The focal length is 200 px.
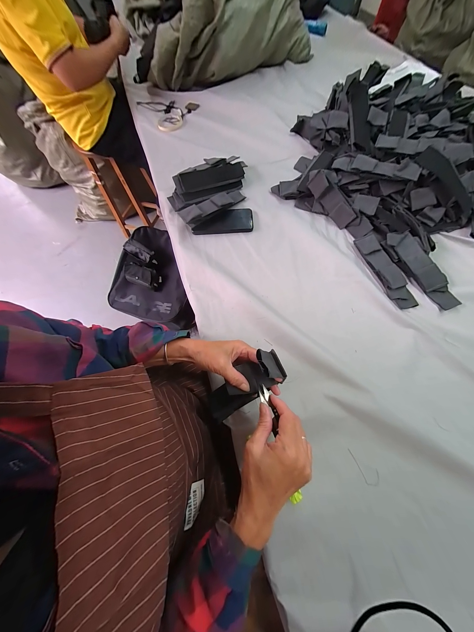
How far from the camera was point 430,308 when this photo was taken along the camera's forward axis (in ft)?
1.414

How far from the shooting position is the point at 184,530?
0.310 metres

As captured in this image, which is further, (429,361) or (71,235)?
(71,235)

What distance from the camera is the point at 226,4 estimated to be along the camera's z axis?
66.9cm

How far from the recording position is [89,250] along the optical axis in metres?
1.476

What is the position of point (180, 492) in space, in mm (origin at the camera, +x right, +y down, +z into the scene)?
(-82, 254, 287)

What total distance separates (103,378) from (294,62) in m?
1.448

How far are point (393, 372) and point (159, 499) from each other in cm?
42.6

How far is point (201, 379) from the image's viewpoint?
447mm

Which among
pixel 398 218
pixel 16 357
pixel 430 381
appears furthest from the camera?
pixel 398 218

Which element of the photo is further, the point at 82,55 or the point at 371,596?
the point at 82,55

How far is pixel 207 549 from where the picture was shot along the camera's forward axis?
232 millimetres

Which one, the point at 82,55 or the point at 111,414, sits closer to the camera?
the point at 111,414

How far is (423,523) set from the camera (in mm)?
300

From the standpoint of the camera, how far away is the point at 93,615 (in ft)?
0.427

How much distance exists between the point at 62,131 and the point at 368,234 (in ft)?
5.209

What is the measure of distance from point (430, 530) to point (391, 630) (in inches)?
5.15

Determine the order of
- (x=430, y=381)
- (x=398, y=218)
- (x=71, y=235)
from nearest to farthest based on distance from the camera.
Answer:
(x=430, y=381) < (x=398, y=218) < (x=71, y=235)

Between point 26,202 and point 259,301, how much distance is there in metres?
2.527

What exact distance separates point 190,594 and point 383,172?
822 millimetres

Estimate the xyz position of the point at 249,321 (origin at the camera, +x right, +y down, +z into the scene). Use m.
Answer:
(0.028, 0.011, 0.425)

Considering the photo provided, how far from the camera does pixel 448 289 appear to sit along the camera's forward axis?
438 mm

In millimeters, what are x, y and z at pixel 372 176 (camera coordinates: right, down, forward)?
(341, -351, 503)
